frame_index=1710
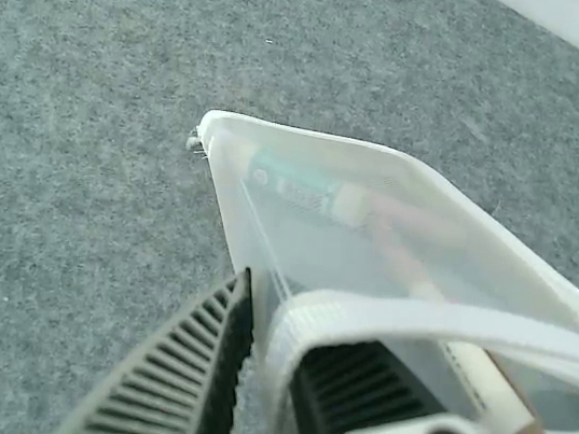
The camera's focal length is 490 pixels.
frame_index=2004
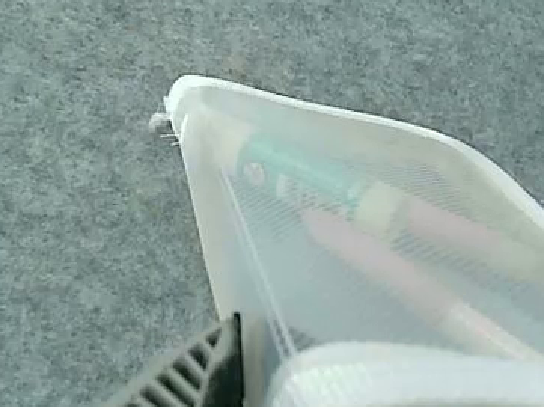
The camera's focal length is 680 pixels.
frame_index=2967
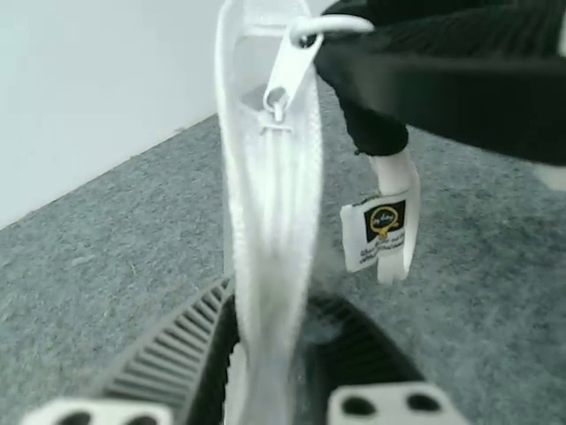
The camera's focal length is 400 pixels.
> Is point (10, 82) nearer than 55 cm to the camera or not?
yes
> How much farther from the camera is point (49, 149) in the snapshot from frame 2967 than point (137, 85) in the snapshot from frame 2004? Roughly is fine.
13 cm
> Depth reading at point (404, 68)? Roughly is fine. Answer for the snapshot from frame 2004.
around 30 cm
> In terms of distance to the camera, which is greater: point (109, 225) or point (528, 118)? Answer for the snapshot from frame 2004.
point (528, 118)
